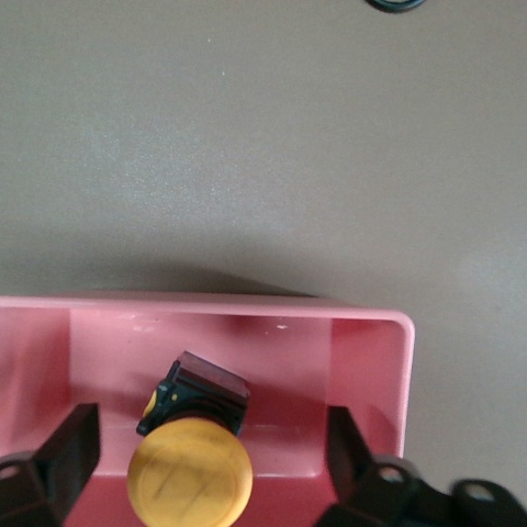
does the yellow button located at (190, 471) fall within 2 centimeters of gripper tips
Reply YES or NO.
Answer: NO
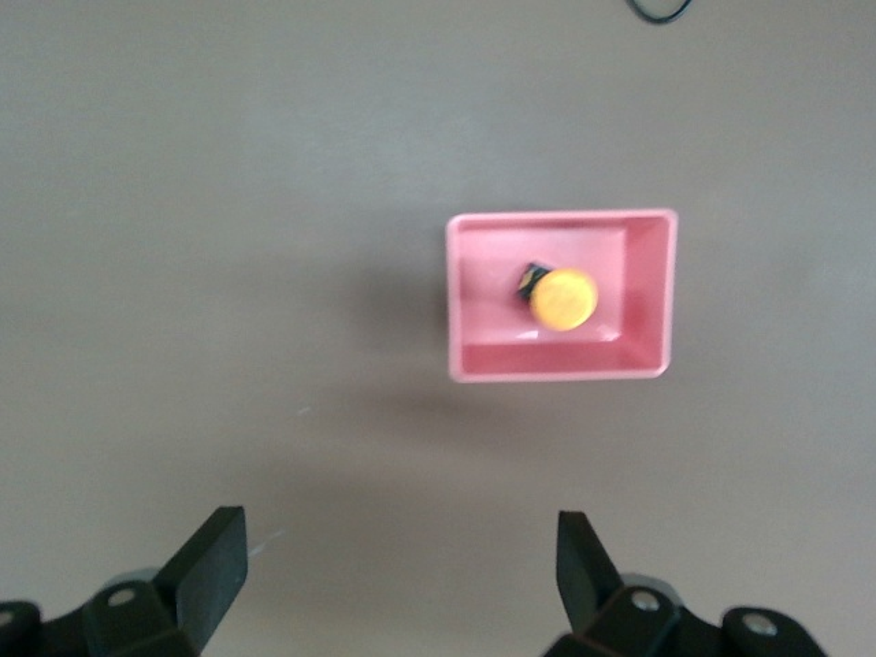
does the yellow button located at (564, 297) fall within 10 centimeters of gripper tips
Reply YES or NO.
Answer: NO
